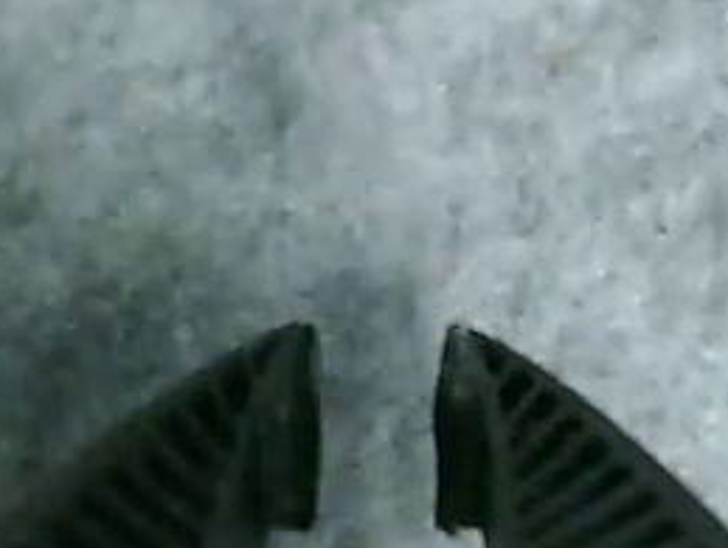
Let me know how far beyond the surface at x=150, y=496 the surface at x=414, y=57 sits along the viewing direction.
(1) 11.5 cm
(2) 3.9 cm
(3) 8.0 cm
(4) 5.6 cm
2
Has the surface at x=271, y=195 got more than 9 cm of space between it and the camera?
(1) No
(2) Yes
2
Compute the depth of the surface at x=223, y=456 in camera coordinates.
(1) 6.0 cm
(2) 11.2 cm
2
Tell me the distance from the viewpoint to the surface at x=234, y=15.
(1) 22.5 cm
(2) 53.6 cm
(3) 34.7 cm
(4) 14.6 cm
4
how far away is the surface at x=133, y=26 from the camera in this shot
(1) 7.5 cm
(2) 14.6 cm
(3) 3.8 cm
2
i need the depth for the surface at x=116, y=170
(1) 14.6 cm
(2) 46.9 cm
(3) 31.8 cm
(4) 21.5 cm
1
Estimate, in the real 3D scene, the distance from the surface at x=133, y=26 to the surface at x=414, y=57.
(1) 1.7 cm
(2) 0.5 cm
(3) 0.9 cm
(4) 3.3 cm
4
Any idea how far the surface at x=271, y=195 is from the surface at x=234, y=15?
2.1 cm
